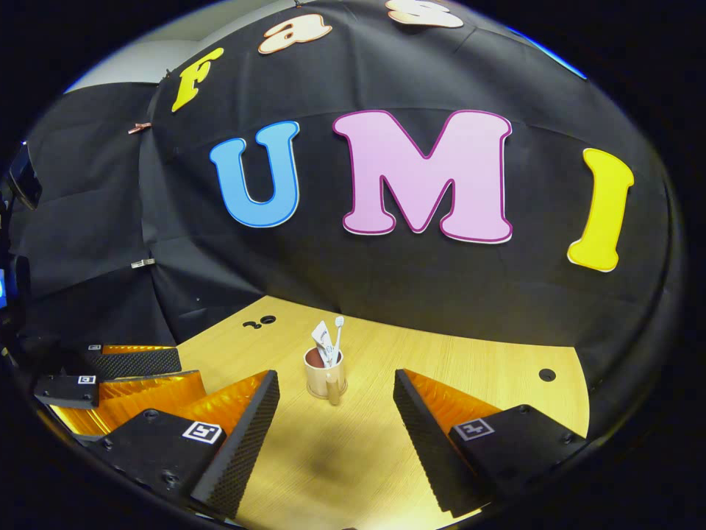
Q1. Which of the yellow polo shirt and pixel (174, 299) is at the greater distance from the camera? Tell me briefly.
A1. I don't see any yellow polo shirt in this image.

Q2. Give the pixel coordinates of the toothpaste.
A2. (321, 338)

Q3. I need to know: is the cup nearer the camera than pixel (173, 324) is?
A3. Yes.

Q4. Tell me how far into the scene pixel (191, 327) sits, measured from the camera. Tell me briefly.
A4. Roughly 85.3 centimeters.

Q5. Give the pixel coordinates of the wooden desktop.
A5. (464, 364)

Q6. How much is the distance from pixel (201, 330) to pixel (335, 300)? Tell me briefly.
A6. About 68.6 centimeters.

